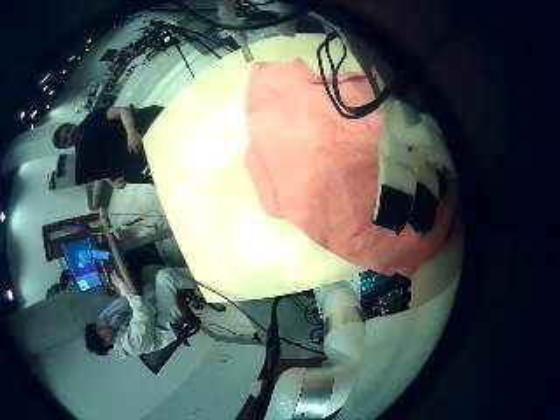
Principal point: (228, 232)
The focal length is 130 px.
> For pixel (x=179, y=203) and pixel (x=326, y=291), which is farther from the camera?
Pixel (x=179, y=203).
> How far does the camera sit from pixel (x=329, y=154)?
0.190 m.
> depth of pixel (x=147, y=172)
1.121 m.
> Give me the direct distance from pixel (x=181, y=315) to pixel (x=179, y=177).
1.108 m.
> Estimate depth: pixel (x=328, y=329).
0.171 m.
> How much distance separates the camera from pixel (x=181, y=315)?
0.980 m.
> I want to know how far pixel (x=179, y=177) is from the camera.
0.391 m.
